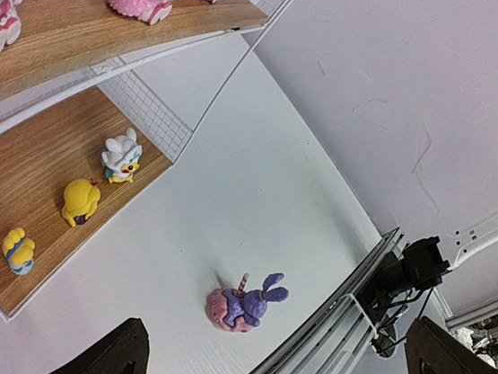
Would the purple ear at column 278, row 295 be close enough for the gripper if its fingertips can move just 10 cm? Write 1 for yes and 0 for no.
0
which direction should the gripper slide sideways so it gets farther from the purple bunny at column 252, row 305?
Right.
Taking the purple bunny at column 252, row 305 as reference, does the yellow toy at column 83, row 194 lie to the right or left of it in the picture?
Left.
If you start at the yellow toy at column 83, row 194 and move toward the purple bunny at column 252, row 305 in the picture, do you go down or up?
Down.
Would the fingertips move past the yellow toy at column 83, row 194 with the gripper advancing 6.8 cm? Write 1 for yes and 0 for no.
0
